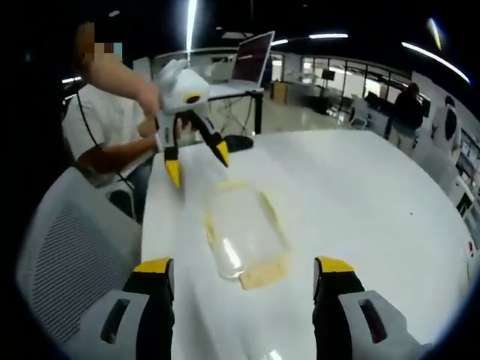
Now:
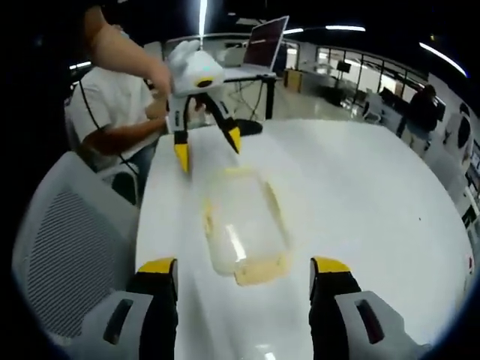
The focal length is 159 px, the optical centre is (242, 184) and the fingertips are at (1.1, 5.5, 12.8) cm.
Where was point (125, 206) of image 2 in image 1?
[126, 221]
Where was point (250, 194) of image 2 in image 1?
[246, 205]
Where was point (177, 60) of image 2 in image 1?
[167, 77]
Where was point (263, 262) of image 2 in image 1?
[266, 265]
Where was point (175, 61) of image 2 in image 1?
[166, 78]
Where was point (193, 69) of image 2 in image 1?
[181, 85]
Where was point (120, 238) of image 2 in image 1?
[122, 256]
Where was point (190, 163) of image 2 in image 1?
[182, 179]
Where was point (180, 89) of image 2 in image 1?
[169, 105]
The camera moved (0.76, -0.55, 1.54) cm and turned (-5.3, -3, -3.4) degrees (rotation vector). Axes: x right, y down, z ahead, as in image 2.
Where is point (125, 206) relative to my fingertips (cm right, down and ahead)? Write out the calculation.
Same point in image 1: (126, 221)
Lens distortion: noticeable, but triangulation still works here
Corrected for the turn = (126, 221) rotated by (5.3, 3, 3.4) degrees = (138, 198)
Shift in x = 138 - 125 = 13 px
Pixels from centre = 138 - 242 = -104 px
Depth = (focal length * move right - pixels from centre * move ahead) / shift = (159 * 0.76 - (-104) * 1.54) / 13 = (120.84 - (-160.16)) / 13 = 281 / 13 = 21.6 cm
Right of the camera ≈ -19.8 cm
Down from the camera ≈ 3.7 cm
Offset = (right, down, depth) - fingertips = (-19.8, 3.7, 21.6) - (1.1, 5.5, 12.8) = (-20.9, -1.8, 8.8) cm
Would the fingertips close on that exact spot? no
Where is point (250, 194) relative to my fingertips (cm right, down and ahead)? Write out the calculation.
Same point in image 1: (246, 205)
Lens distortion: small
Corrected for the turn = (246, 205) rotated by (5.3, 3, 3.4) degrees = (253, 191)
Shift in x = 253 - 250 = 3 px, too small to triangulate
Depth by eye ≈ 26.6 cm
Right of the camera ≈ 1.5 cm
Down from the camera ≈ 1.7 cm
Offset = (right, down, depth) - fingertips = (1.5, 1.7, 26.6) - (1.1, 5.5, 12.8) = (0.4, -3.8, 13.8) cm
Would the fingertips close on that exact spot? no
